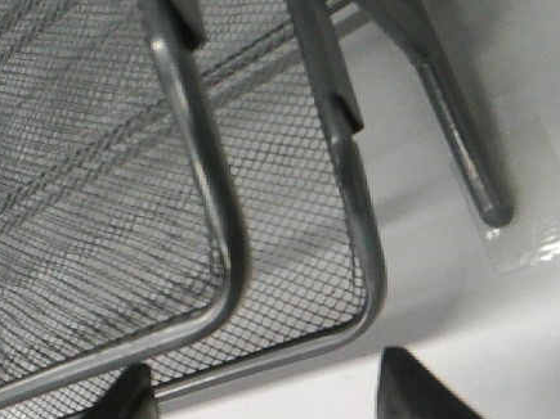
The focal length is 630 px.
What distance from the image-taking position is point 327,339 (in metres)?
0.182

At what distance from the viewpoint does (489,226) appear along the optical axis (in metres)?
0.208

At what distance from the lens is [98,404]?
9.5 centimetres

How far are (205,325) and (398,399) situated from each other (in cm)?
5.4

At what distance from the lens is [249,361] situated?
19.7 centimetres

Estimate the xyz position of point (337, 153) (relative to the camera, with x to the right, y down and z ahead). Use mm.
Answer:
(14, -14, 159)

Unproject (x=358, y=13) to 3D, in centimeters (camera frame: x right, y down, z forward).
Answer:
(2.9, -7.3, 24.3)

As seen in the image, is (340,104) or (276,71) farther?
(276,71)

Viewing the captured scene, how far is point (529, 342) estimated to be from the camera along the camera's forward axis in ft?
0.645

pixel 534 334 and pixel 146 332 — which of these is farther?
pixel 534 334

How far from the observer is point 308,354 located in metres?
0.187

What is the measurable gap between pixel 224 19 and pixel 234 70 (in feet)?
0.067

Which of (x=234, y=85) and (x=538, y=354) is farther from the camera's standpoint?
(x=234, y=85)

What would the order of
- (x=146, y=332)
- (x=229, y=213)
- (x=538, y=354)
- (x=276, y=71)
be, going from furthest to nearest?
(x=276, y=71)
(x=538, y=354)
(x=146, y=332)
(x=229, y=213)

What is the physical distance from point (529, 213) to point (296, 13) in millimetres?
96

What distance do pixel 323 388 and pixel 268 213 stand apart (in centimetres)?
7.0

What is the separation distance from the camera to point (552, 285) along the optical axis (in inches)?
7.69

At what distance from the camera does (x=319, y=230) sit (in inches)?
9.52

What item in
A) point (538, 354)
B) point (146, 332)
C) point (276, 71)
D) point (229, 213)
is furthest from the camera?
point (276, 71)

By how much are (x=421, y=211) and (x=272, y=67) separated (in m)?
0.083

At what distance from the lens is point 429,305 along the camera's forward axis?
0.707 feet

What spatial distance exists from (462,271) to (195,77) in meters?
0.133

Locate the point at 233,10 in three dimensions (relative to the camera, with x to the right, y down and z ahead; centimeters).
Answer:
(-1.9, -7.9, 25.6)
